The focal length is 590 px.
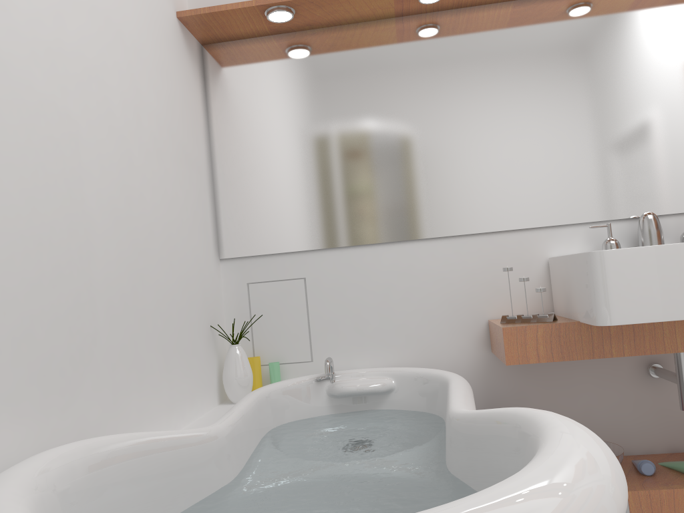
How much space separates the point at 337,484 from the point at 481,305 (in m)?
1.11

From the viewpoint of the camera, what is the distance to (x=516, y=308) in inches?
88.8

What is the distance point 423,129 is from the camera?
2316 mm

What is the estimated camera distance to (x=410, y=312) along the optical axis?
7.56 feet

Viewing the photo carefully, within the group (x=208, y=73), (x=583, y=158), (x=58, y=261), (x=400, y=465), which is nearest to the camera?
(x=58, y=261)

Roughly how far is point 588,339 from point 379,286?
789 millimetres

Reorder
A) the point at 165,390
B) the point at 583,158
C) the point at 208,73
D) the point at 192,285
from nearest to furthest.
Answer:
the point at 165,390
the point at 192,285
the point at 583,158
the point at 208,73

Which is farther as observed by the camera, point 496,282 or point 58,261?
point 496,282

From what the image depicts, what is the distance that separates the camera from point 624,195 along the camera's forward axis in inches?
87.4

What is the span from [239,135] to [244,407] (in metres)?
1.15

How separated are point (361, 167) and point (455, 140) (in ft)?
1.24

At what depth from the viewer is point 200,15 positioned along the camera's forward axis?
218 cm

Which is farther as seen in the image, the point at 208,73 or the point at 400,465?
the point at 208,73

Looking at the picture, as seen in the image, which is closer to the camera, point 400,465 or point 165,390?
point 400,465

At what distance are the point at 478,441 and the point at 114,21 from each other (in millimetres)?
1471

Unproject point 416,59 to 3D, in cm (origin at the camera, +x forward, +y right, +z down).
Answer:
(233, 29, -78)

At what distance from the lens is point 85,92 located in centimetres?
148

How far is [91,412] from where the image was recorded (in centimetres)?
137

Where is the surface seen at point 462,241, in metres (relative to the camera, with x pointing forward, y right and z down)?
(2.29, 0.47, -0.06)

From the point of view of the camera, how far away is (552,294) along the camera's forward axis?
2.23 m

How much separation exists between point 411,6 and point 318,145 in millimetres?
633

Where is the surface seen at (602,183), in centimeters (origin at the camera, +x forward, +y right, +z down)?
(223, 98, -28)

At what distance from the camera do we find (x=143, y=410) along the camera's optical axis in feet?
5.32
